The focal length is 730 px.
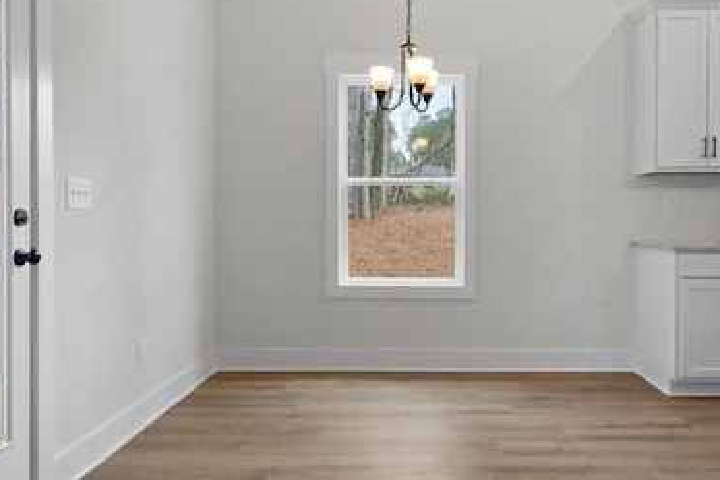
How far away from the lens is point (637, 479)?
2.87 meters

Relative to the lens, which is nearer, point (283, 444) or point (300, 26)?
point (283, 444)

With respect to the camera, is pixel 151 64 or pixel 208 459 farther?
pixel 151 64

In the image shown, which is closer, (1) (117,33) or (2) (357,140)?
(1) (117,33)

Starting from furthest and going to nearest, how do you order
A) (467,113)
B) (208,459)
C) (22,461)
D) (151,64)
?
1. (467,113)
2. (151,64)
3. (208,459)
4. (22,461)

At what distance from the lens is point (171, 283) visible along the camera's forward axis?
14.0 feet

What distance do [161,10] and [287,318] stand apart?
219 cm

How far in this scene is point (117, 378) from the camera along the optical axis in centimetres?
349

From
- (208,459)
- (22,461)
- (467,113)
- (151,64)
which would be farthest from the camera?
(467,113)

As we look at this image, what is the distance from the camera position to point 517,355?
501 centimetres

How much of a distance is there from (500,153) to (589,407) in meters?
1.85

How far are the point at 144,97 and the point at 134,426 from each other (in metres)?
1.65

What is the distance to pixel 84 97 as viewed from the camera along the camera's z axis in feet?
10.2

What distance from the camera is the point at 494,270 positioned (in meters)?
5.01

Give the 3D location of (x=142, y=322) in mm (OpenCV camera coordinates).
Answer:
(-1105, 419, 3803)

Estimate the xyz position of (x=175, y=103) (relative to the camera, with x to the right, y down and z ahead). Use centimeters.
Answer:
(-107, -80, 430)

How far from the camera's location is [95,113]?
3.22 metres

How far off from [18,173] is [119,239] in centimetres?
93

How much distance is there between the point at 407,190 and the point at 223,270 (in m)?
1.41

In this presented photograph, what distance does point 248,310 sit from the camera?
515 centimetres

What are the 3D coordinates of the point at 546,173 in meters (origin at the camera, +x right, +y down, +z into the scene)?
(1.30, -0.46, 4.95)

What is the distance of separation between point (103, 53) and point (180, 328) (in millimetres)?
1778

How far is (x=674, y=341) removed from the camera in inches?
167
